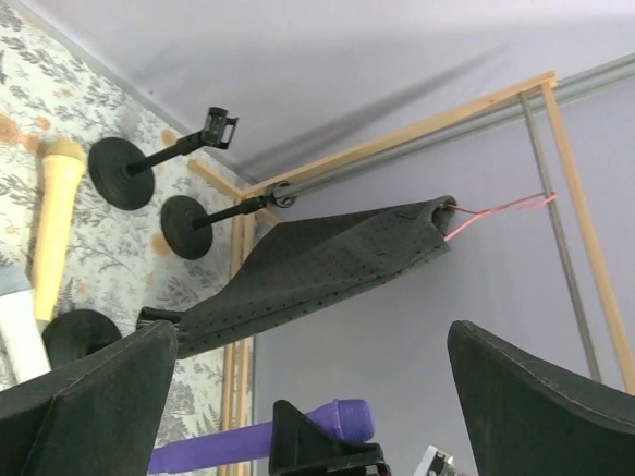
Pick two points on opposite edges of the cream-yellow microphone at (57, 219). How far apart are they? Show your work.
True span: about 23.1 cm
Edge pixels: (48, 320), (66, 139)
Span in the image = sqrt((66 - 48)^2 + (320 - 139)^2) = 182 px
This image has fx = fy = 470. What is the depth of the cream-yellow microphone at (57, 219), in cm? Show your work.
Distance from the camera = focal length * true span / span in the image = 470 * 23.1 / 182 = 59.7 cm
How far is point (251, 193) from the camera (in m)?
0.933
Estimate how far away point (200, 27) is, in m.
0.688
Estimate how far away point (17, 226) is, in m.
0.556
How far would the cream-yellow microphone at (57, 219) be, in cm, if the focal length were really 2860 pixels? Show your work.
Distance from the camera = focal length * true span / span in the image = 2860 * 23.1 / 182 = 363.0 cm
